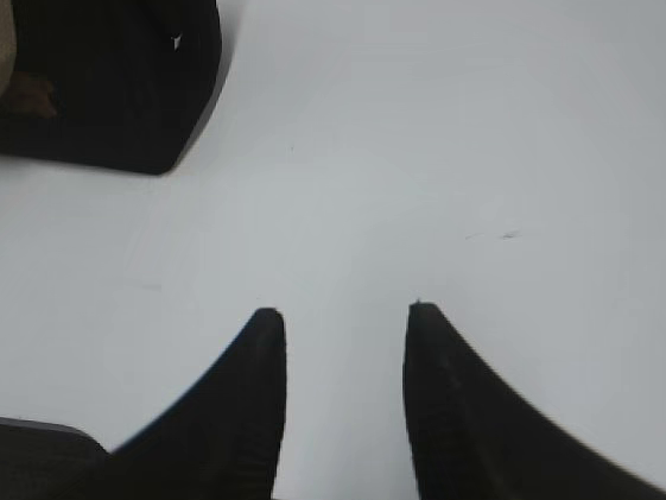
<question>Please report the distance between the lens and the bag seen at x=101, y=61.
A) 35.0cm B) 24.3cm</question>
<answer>A)</answer>
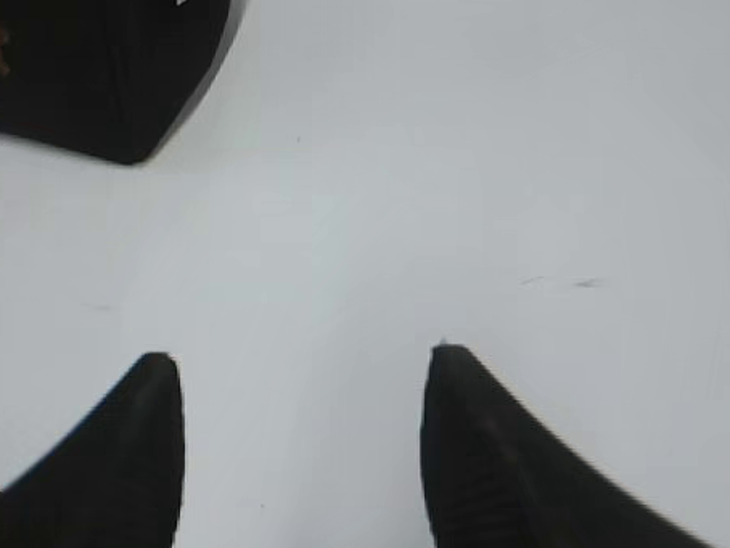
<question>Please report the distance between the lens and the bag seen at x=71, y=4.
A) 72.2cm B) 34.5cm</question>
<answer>B)</answer>
